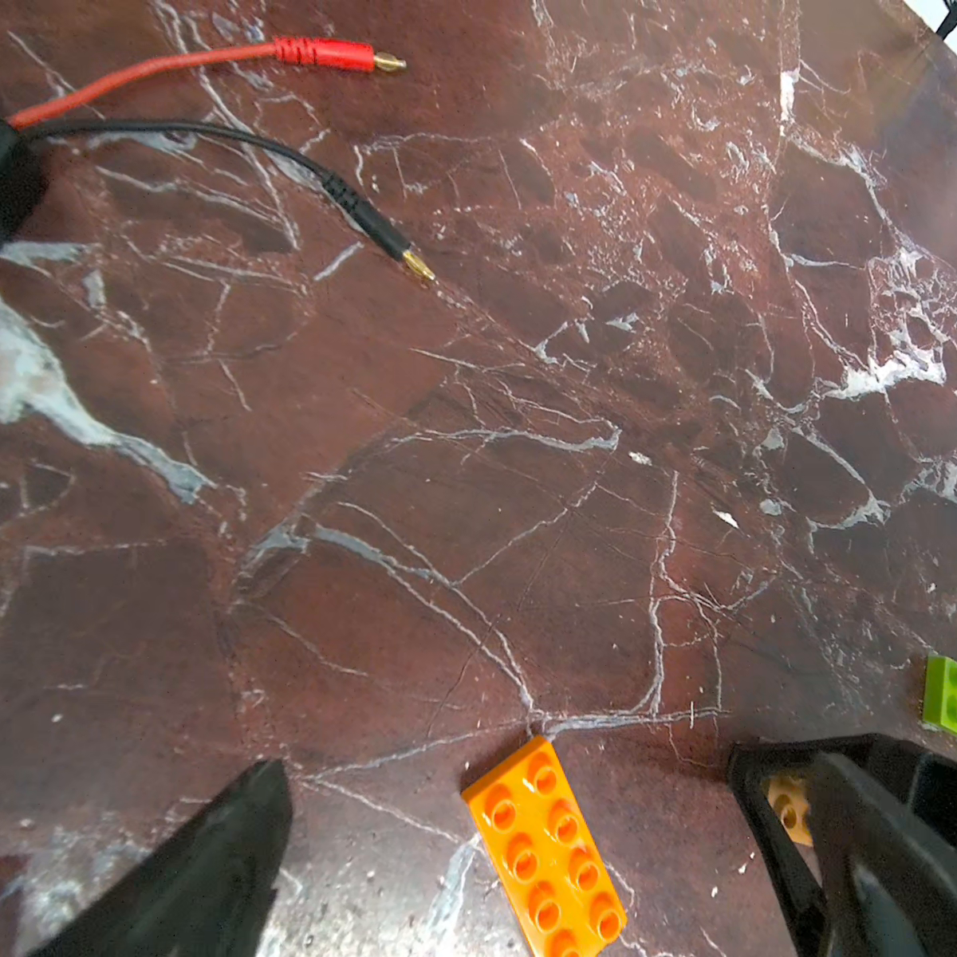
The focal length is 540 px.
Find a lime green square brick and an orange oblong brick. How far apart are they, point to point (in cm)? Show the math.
Lime green square brick: at (955, 689), depth ≈ 27.0 cm
Orange oblong brick: at (525, 809), depth ≈ 17.2 cm
Offset across the image ≈ 21.4 cm
Depth offset = 27.0 − 17.2 = 9.8 cm
Distance = √(offset across the image² + depth offset²) = √(21.4² + 9.8²) = 23.5 cm
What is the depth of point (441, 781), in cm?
17.3
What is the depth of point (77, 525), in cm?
14.6
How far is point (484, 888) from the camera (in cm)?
17.3
